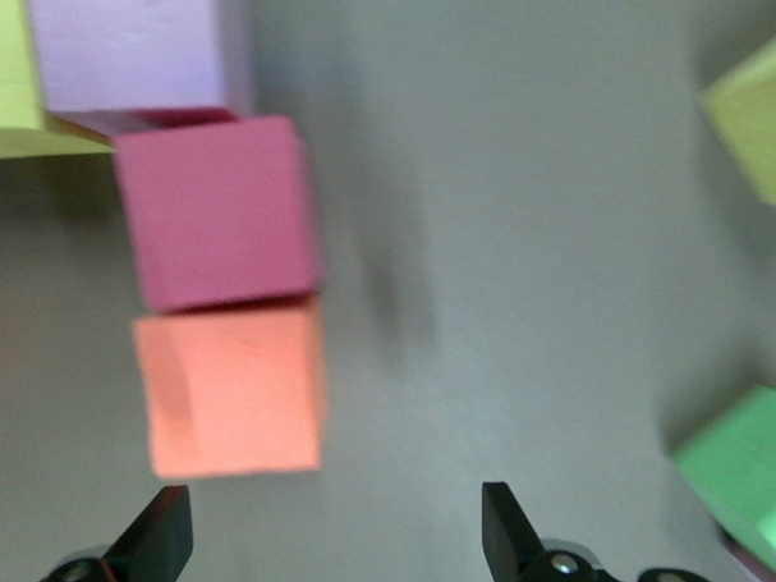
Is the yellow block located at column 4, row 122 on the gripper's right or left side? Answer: left
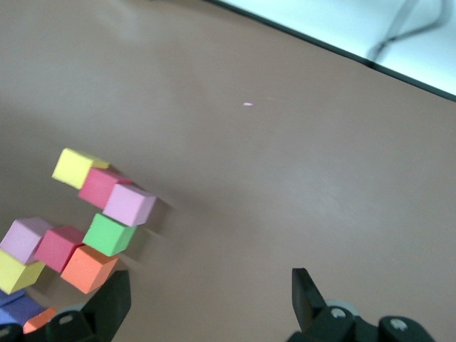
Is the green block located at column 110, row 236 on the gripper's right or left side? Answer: left
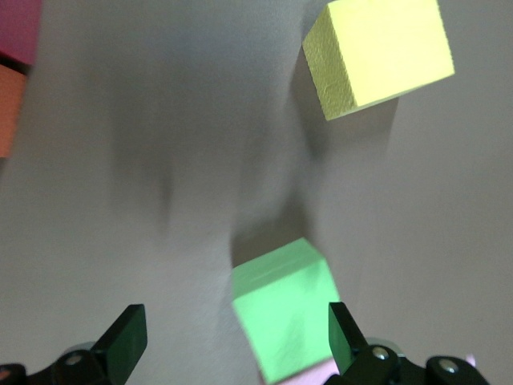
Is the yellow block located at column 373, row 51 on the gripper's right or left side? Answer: right
